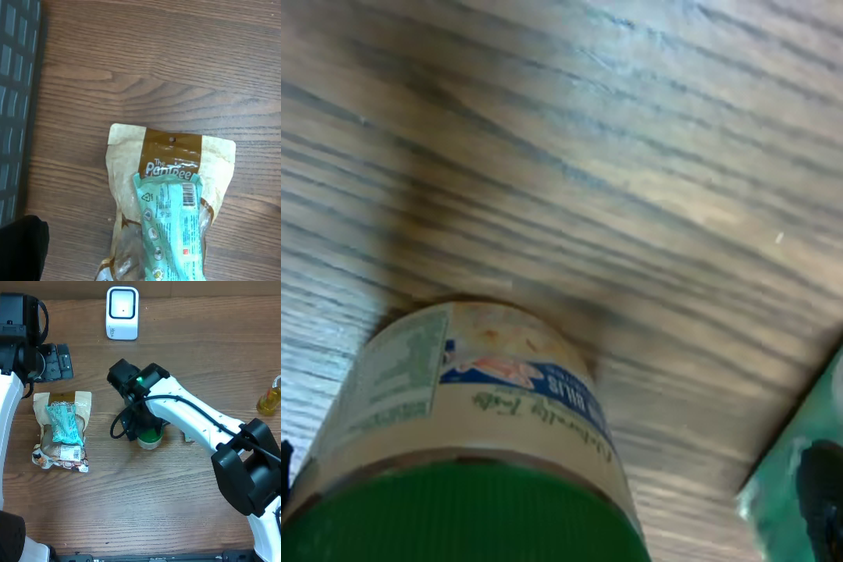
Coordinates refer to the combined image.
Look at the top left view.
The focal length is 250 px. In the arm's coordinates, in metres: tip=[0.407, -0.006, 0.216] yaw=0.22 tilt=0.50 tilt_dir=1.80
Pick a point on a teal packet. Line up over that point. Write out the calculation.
Teal packet: at (173, 226)
Going straight down, the gripper lands at: (166, 178)
Gap right in the picture ≈ 0.009 m
Gap up in the picture ≈ -0.049 m
Picture right, in the arm's axes = (cos(yaw), sin(yaw)) = (cos(0.22), sin(0.22)) = (0.976, 0.218)
Picture up, in the arm's axes = (-sin(yaw), cos(yaw)) = (-0.218, 0.976)
Move = gap right * picture right + gap up * picture up = 0.009 * (0.976, 0.218) + (-0.049) * (-0.218, 0.976) = (0.019, -0.046) m
Target = tip + move = (0.407, -0.006) + (0.019, -0.046) = (0.426, -0.052) m
Distance to move = sqrt(0.019^2 + (-0.046)^2) = 0.050 m
Lined up already (within 0.02 m)? 0.050 >= 0.02, so no
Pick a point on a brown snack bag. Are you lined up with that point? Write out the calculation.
Brown snack bag: at (173, 156)
Going straight down, the gripper lands at: (166, 178)
Gap right in the picture ≈ 0.008 m
Gap up in the picture ≈ 0.024 m
Picture right, in the arm's axes = (cos(yaw), sin(yaw)) = (cos(0.22), sin(0.22)) = (0.976, 0.218)
Picture up, in the arm's axes = (-sin(yaw), cos(yaw)) = (-0.218, 0.976)
Move = gap right * picture right + gap up * picture up = 0.008 * (0.976, 0.218) + 0.024 * (-0.218, 0.976) = (0.003, 0.025) m
Target = tip + move = (0.407, -0.006) + (0.003, 0.025) = (0.410, 0.019) m
Distance to move = sqrt(0.003^2 + 0.025^2) = 0.025 m
Lined up (within 0.02 m)? 0.025 >= 0.02, so no
